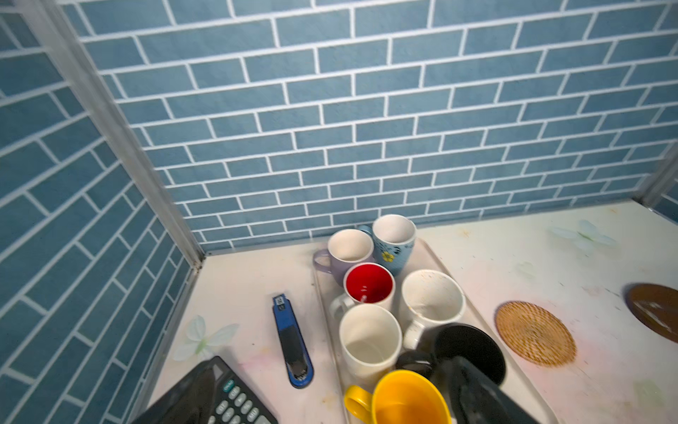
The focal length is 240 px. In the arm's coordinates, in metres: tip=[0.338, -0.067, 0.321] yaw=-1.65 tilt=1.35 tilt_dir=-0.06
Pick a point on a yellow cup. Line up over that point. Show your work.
Yellow cup: pixel (407, 400)
Spot straight below the gripper: below the image
Gap right in the image ~ 0.082 m
Gap up in the image ~ 0.060 m
Image right, in the arm's axes = (cos(yaw), sin(yaw)) = (cos(-1.65), sin(-1.65)) = (-0.079, -0.997)
Image up, in the arm's axes = (-sin(yaw), cos(yaw)) = (0.997, -0.079)
Move = gap right * image right + gap up * image up = 0.082 * (-0.079, -0.997) + 0.060 * (0.997, -0.079) = (0.053, -0.086) m
New position = tip + move = (0.338, -0.067) + (0.053, -0.086) = (0.391, -0.153) m
Distance to move = sqrt(0.053**2 + (-0.086)**2) = 0.101 m
Lined up before moving (within 0.02 m)? 0.101 >= 0.02, so no
